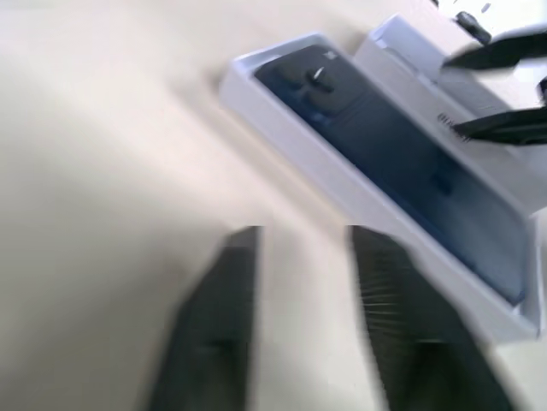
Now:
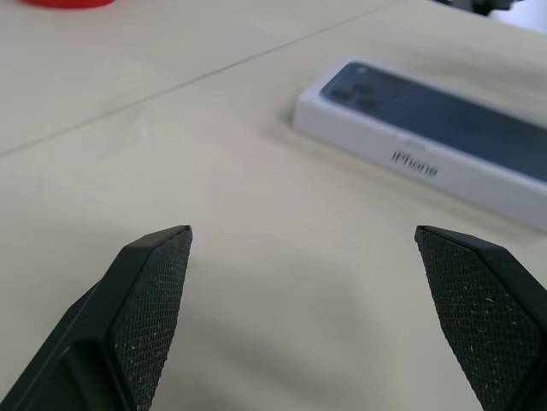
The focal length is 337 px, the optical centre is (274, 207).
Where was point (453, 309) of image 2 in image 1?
on the gripper
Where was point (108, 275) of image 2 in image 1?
on the gripper
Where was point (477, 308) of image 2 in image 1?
on the gripper
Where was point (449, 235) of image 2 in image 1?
on the gripper
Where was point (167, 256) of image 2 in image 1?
on the gripper
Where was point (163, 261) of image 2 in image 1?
on the gripper
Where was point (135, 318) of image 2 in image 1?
on the gripper
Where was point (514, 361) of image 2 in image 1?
on the gripper
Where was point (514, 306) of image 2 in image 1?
on the gripper
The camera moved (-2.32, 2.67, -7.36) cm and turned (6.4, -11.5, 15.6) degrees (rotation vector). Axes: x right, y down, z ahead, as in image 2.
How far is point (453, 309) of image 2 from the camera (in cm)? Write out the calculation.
In image 1: it moves with the camera, so can't triangulate
Estimated depth ≈ 8.2 cm
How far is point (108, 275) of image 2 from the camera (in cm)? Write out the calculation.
In image 1: it moves with the camera, so can't triangulate
Estimated depth ≈ 6.7 cm
